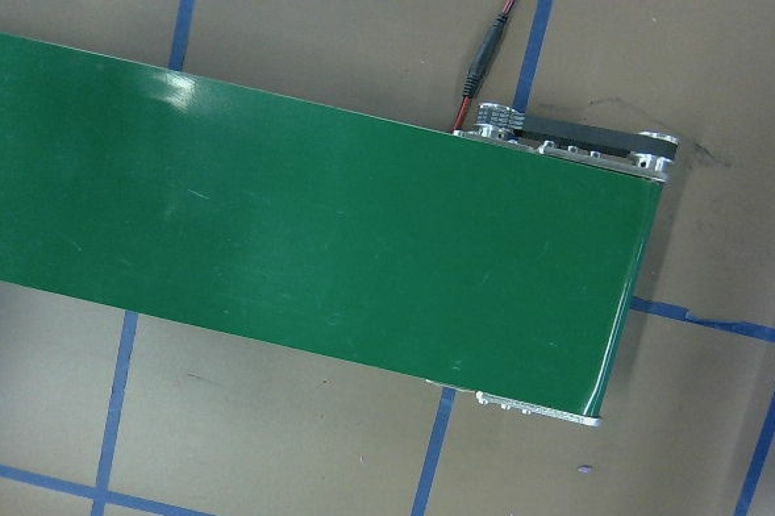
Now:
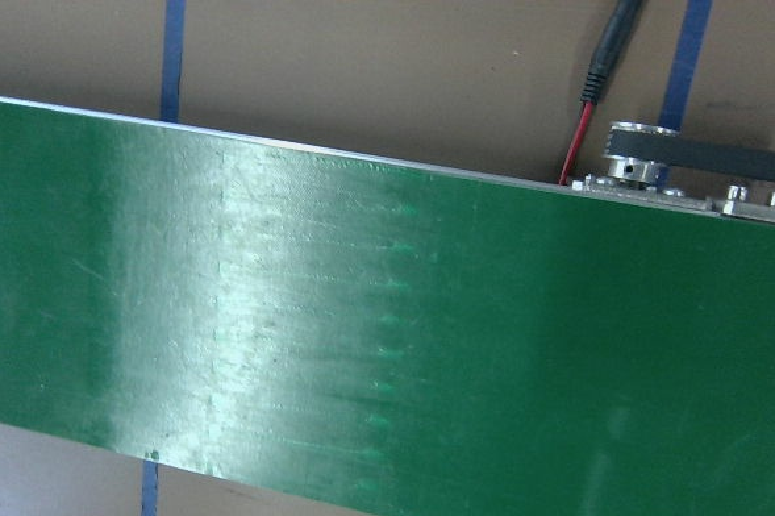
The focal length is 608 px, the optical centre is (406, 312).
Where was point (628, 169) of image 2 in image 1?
[489, 132]
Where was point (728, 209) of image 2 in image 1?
[541, 150]
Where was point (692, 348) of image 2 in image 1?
[522, 236]
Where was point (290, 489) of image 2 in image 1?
[253, 336]
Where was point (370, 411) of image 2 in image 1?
[316, 277]
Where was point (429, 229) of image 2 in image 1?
[364, 153]
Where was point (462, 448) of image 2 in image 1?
[377, 304]
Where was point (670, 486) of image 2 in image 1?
[509, 329]
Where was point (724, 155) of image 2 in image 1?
[542, 124]
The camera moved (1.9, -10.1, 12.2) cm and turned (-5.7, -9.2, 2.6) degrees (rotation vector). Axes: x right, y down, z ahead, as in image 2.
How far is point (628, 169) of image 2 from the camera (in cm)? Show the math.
Same point in image 1: (489, 132)
Lens distortion: small
Corrected for the turn = (489, 132) rotated by (5.7, 9.2, -2.6) degrees = (586, 50)
Disparity in y = 50 − 169 = -119 px
Pixels from centre = 50 − 312 = -262 px
Depth = (focal length × move down − pixels from centre × move ahead) ÷ disparity = (608 × (-10.1) − (-262) × 12.2) ÷ (-119) = (-6140.8 − (-3196.4)) ÷ (-119) = -2944.4 ÷ (-119) = 24.7 cm
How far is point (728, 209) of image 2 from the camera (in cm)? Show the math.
Same point in image 1: (541, 150)
Lens distortion: small
Corrected for the turn = (541, 150) rotated by (5.7, 9.2, -2.6) degrees = (645, 64)
Disparity in y = 64 − 209 = -145 px
Pixels from centre = 64 − 312 = -248 px
Depth = (focal length × move down − pixels from centre × move ahead) ÷ disparity = (608 × (-10.1) − (-248) × 12.2) ÷ (-145) = (-6140.8 − (-3025.6)) ÷ (-145) = -3115.2 ÷ (-145) = 21.5 cm
